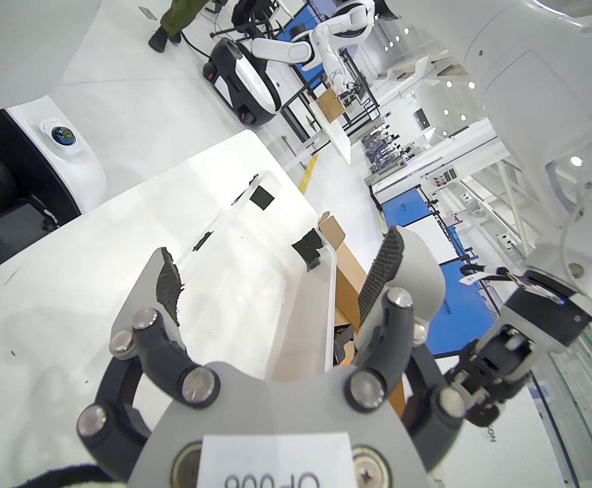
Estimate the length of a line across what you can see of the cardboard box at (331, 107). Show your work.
True size ≈ 18.7 cm
Edge pixels: (322, 92), (337, 117)
Size in pixels = √((337 - 322)² + (117 - 92)²) = 29 px
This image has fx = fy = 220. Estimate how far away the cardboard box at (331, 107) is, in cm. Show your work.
Depth = focal length · true size / size in pixels = 220 · 18.7 / 29 = 141.9 cm
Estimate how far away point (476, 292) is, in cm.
284.9
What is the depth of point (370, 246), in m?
3.474
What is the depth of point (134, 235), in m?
0.240
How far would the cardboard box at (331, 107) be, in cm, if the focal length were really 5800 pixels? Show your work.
Depth = focal length · true size / size in pixels = 5800 · 18.7 / 29 = 3740.0 cm
